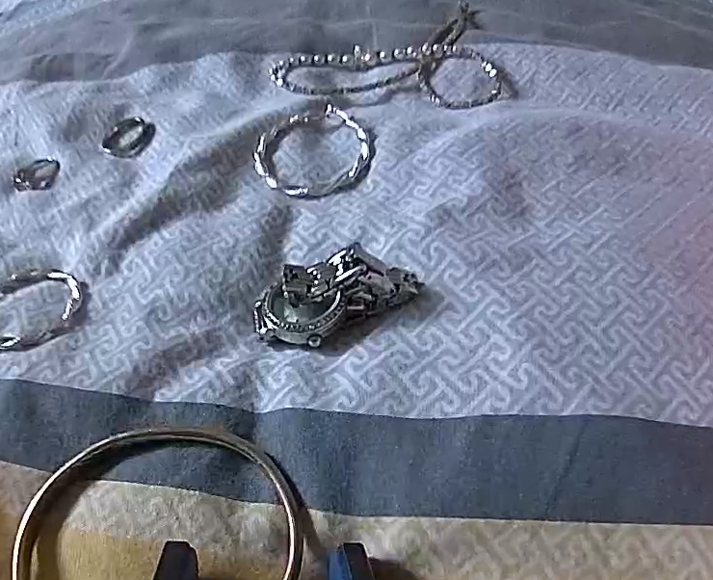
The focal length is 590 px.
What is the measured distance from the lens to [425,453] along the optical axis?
0.405 feet

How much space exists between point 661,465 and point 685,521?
1.4cm

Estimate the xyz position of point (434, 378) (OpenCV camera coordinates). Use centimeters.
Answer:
(1.8, 2.0, 13.6)

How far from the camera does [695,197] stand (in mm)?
172

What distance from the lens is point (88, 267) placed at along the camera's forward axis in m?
0.174

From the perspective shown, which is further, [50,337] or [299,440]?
[50,337]

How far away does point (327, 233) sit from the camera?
17.3 centimetres

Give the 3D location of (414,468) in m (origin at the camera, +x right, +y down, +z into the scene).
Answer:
(0.013, 0.037, 0.121)

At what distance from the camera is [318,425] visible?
130 mm

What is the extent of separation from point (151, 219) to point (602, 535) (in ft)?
0.523

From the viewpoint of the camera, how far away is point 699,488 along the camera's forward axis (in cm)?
11.0

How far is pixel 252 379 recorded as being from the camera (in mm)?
141

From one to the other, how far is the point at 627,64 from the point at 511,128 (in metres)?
0.089

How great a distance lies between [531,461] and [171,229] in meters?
0.127

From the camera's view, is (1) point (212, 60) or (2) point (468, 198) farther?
(1) point (212, 60)

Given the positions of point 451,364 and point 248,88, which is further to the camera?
point 248,88

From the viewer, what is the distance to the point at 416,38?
262 millimetres
